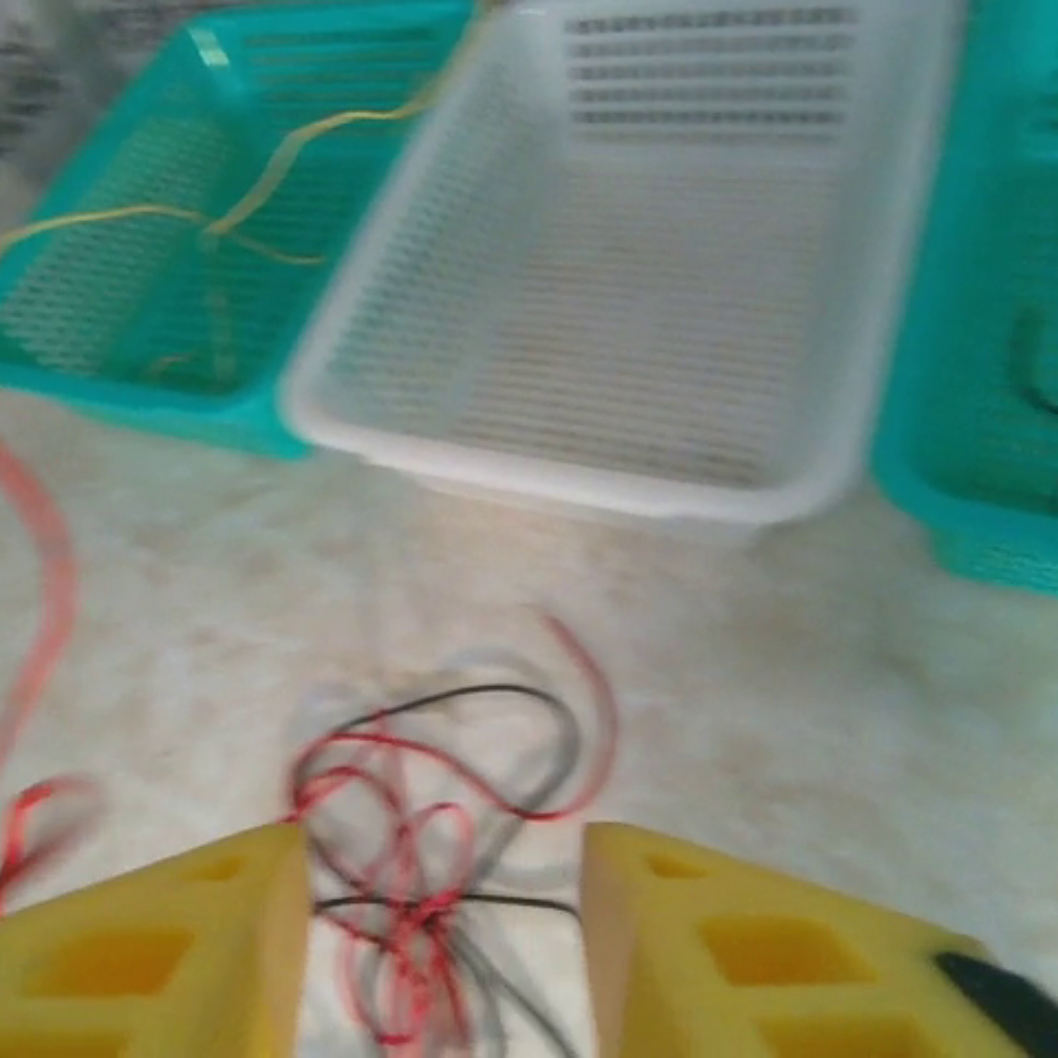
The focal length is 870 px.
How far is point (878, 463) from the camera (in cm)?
32.2
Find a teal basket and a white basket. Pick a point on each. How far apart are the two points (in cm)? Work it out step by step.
Teal basket: at (146, 320), depth ≈ 64.5 cm
White basket: at (618, 287), depth ≈ 53.0 cm
Difference across the image ≈ 32.8 cm
Depth difference = 64.5 - 53.0 = 11.5 cm
Straight-line distance = √(difference across the image² + depth difference²) = √(32.8² + 11.5²) = 34.8 cm
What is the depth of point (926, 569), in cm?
40.2
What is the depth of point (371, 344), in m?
0.468
